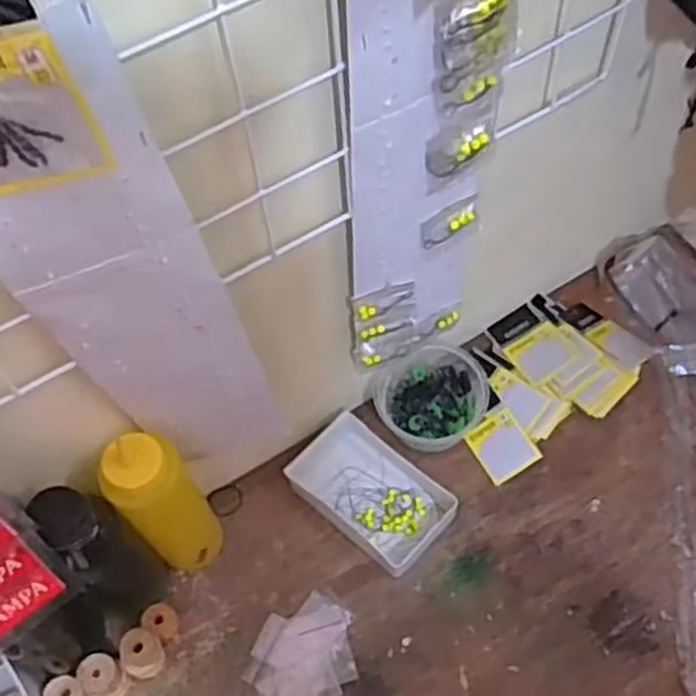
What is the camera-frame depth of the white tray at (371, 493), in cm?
75.9
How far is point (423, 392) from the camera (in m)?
0.755
